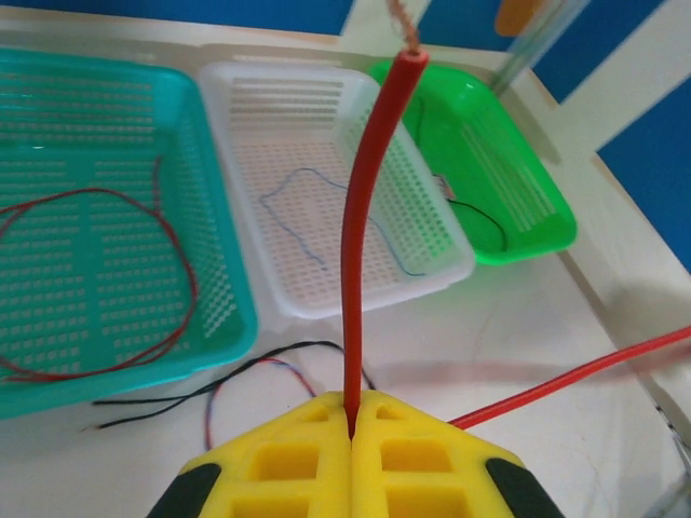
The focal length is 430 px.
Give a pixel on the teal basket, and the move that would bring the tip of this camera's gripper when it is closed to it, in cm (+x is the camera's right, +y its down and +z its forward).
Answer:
(108, 71), offset (-25.8, -23.6, 36.0)

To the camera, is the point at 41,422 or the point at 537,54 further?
the point at 537,54

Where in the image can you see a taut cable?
(362, 194)

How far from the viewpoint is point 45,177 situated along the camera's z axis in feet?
1.539

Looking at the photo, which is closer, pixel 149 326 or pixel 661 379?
pixel 149 326

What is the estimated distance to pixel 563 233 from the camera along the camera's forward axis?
0.652m

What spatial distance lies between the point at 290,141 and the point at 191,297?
0.291 metres

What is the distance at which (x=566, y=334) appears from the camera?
0.669 m

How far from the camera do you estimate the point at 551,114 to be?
2.616 feet

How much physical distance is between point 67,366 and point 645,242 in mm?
832

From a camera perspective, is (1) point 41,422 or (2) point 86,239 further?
(2) point 86,239

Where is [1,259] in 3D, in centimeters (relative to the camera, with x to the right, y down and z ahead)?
(-33.8, 0.1, 41.2)

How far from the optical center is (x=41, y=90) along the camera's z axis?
44.2cm

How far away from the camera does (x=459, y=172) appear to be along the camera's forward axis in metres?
0.759

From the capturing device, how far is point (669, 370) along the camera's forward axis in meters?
0.710

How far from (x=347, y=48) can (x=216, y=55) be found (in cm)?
19.7

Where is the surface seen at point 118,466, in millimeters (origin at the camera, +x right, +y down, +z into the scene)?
(-201, 184, 371)

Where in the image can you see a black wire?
(487, 216)

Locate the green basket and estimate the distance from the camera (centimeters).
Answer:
(545,216), 69.2 centimeters

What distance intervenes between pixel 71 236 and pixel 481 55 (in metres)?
0.728

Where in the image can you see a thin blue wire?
[302, 171]

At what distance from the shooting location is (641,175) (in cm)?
69.1

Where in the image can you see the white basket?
(281, 71)
